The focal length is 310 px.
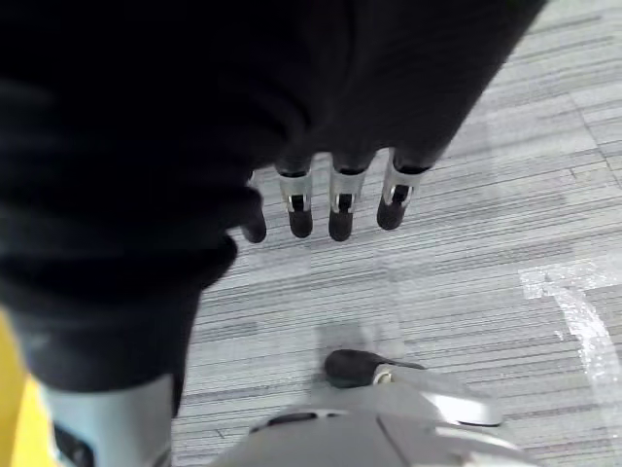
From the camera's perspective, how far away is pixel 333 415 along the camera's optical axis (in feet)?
0.499

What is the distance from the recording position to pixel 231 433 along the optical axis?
57.4cm

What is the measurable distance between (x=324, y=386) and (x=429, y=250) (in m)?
0.316

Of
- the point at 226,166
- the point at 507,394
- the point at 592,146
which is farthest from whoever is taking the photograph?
the point at 592,146

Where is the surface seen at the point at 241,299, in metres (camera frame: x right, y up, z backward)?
(-0.115, -0.106, -0.645)

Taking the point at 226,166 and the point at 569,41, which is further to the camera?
the point at 569,41

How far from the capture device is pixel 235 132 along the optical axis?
0.059 m

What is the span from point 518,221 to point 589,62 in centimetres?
37.6

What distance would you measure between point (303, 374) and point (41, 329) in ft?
1.822

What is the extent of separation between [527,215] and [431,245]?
0.558ft

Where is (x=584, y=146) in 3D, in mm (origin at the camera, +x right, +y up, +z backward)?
(532, 190, -559)

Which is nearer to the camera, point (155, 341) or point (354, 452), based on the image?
point (155, 341)

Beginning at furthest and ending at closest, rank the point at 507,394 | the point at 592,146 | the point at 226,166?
1. the point at 592,146
2. the point at 507,394
3. the point at 226,166

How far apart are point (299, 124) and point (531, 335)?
0.589 metres

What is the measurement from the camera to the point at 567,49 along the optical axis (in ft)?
2.023

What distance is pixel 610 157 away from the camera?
0.540m

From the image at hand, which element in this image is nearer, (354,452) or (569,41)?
(354,452)

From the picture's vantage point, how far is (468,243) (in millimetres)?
557

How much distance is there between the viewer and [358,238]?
61.6cm

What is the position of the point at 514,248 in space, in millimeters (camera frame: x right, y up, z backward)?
(382, 1, -536)

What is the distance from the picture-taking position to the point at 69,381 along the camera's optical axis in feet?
0.232

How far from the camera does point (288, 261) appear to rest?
0.641 meters
